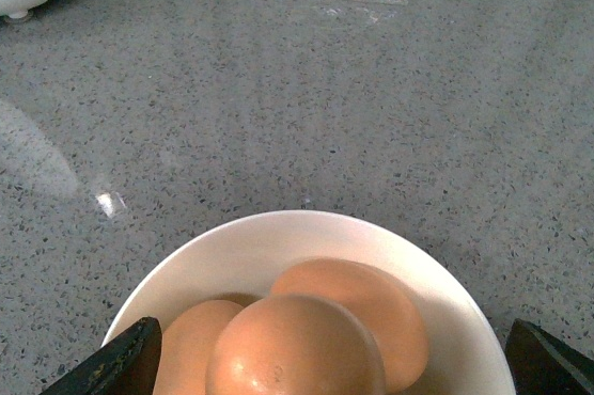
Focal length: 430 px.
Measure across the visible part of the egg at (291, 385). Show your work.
Actual size ≈ 3.9 cm
Edge pixels: (206, 385), (384, 385)
Size in the image = 384 − 206 = 178 px
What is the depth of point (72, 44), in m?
0.27
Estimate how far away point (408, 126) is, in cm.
23.7
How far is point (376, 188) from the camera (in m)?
0.21
